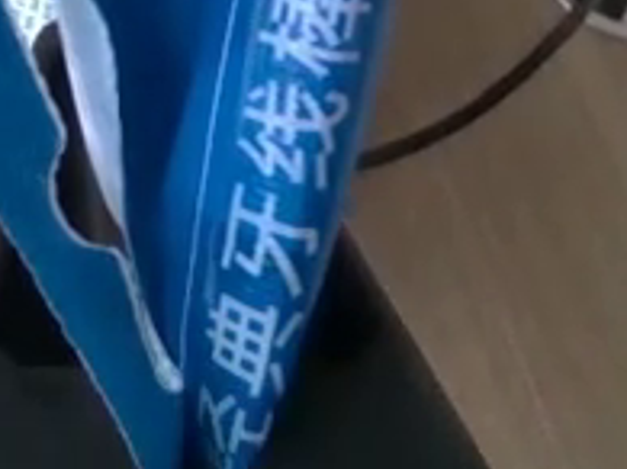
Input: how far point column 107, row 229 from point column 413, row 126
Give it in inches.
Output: 9.9
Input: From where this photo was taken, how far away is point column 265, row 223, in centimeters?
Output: 6.2
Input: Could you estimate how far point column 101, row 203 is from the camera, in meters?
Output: 0.065
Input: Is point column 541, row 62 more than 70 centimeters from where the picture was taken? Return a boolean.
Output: False
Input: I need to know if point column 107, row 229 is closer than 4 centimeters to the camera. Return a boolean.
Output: False
